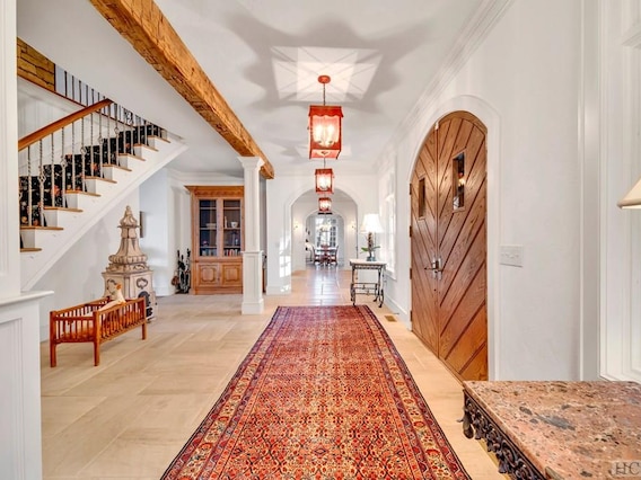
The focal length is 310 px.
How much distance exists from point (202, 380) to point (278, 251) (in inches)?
178

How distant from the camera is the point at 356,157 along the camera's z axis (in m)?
6.11

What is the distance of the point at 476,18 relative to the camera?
2202mm

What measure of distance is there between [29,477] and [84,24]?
2.77 metres

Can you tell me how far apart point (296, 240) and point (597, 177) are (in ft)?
37.7

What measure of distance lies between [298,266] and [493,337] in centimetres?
1043

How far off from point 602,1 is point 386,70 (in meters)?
1.88

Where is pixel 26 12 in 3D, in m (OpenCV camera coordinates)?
(-2.03, -1.57, 2.19)

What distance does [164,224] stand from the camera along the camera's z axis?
22.5 feet

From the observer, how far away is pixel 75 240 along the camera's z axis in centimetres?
337

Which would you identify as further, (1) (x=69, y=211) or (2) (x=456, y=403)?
(1) (x=69, y=211)

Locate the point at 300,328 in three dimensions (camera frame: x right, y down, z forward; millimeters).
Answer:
(-272, 1231, 4360)

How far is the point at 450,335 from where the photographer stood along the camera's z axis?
2.87m

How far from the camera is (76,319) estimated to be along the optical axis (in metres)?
3.17

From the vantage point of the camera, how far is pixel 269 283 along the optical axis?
720 centimetres

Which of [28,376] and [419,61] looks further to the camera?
[419,61]

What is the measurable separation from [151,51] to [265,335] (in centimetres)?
320

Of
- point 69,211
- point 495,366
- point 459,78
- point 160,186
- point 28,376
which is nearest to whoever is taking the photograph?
point 28,376

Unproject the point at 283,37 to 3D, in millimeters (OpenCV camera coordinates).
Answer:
(-289, -1603, 2485)

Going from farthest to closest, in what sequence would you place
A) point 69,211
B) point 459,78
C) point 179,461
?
point 69,211
point 459,78
point 179,461

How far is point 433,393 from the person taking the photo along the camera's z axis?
250 cm

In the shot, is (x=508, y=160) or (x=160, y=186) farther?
(x=160, y=186)

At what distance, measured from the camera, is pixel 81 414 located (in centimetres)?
229
